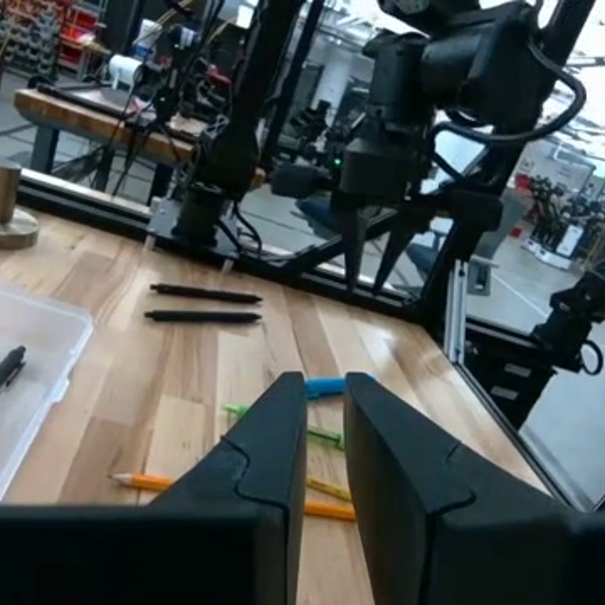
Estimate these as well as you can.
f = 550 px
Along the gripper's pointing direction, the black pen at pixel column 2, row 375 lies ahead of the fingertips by 22.9 centimetres.
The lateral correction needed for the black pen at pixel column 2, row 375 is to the left.
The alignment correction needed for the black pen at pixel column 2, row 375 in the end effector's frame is 19.8 centimetres to the left and 11.2 centimetres down.
